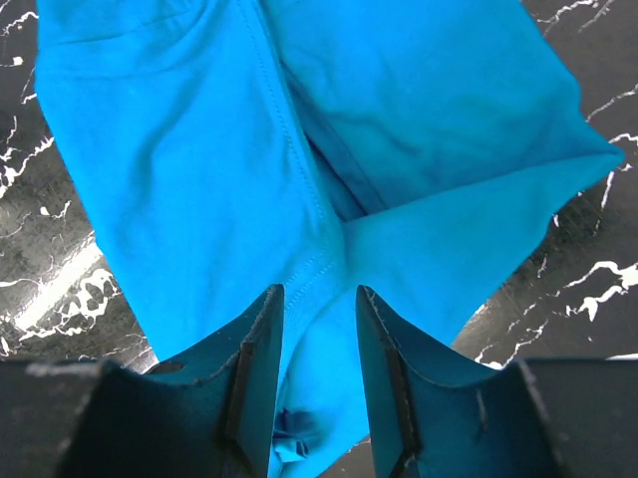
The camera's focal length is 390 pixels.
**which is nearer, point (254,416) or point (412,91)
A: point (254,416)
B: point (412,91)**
A

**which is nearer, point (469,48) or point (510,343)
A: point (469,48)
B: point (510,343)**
A

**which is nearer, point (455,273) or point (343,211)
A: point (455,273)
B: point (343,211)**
A

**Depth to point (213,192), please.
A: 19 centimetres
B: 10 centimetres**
A

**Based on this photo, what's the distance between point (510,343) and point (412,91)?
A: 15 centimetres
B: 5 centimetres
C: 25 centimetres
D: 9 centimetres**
A

